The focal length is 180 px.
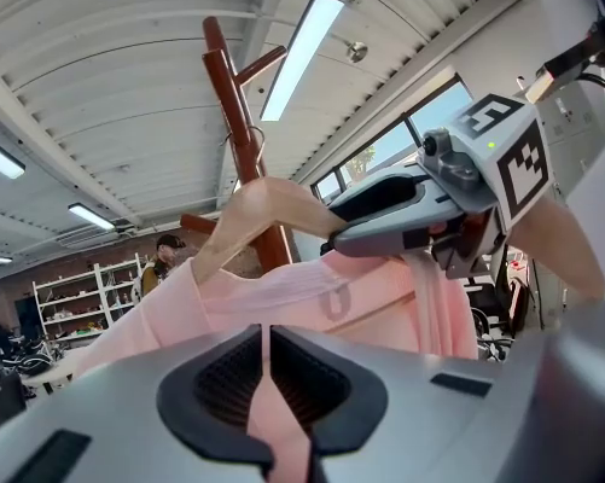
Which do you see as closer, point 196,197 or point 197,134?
point 197,134

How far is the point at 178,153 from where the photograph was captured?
79.13 inches

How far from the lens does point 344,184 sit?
3897 mm

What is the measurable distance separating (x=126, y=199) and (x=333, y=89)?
3846 mm

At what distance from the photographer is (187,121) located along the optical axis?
1560 mm

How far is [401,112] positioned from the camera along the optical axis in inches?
95.66

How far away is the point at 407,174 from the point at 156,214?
4.623m

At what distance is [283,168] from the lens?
3888mm

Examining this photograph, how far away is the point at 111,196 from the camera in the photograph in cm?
199.4

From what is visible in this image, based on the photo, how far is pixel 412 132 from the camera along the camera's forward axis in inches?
99.68

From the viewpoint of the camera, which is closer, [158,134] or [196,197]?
[158,134]

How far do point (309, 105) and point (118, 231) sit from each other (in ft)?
14.239

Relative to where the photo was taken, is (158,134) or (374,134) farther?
(374,134)

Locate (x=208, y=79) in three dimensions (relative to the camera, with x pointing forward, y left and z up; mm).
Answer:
(1183, 787, 1494)

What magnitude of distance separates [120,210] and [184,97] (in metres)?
2.596

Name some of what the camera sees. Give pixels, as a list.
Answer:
- hanger (267, 208)
- garment (288, 297)

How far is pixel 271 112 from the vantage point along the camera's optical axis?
1.565 m

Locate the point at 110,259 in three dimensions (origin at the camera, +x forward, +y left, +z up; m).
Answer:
(2.688, 4.159, -0.404)
